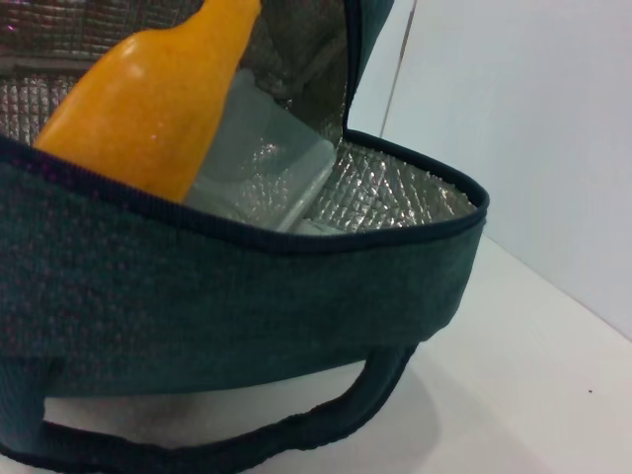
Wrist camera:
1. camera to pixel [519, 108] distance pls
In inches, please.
About 18.6 in.
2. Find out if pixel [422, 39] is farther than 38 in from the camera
no
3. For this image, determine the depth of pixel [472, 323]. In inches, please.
Somewhere near 16.4 in.
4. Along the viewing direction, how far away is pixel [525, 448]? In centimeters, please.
Pixel [525, 448] sits about 32.1 cm away.
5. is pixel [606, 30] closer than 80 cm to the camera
yes
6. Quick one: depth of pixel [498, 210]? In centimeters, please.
Its depth is about 50.8 cm.
